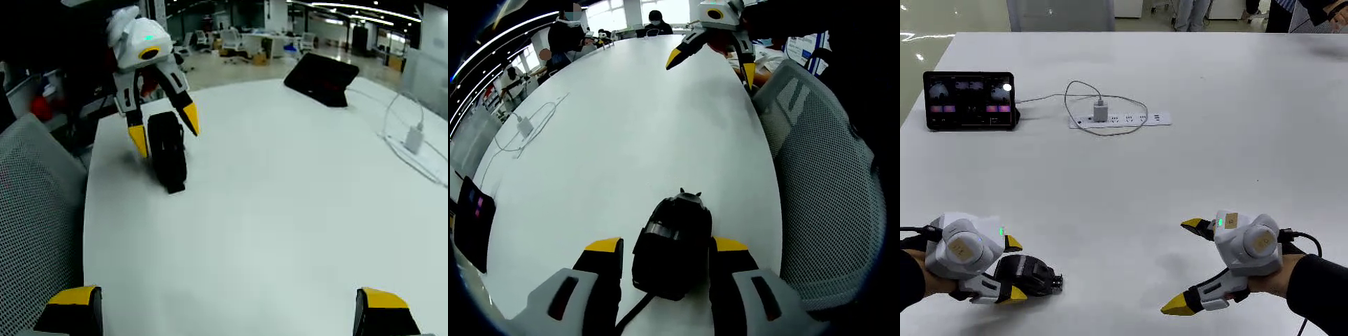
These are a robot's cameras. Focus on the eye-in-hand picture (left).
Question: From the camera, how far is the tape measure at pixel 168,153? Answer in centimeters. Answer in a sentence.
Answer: From where the picture was taken, the tape measure at pixel 168,153 is about 28.9 cm away.

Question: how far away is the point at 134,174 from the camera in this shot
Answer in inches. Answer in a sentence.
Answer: Measured from the camera, the point at 134,174 is 12.6 in away.

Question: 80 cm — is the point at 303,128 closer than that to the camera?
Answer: yep

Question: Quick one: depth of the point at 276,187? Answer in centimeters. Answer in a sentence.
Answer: The distance between the lens and the point at 276,187 is 28.3 cm.

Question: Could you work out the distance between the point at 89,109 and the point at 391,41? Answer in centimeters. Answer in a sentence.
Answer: The point at 391,41 lies at a distance from the point at 89,109 of about 620.3 cm.

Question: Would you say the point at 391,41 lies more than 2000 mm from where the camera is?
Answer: yep

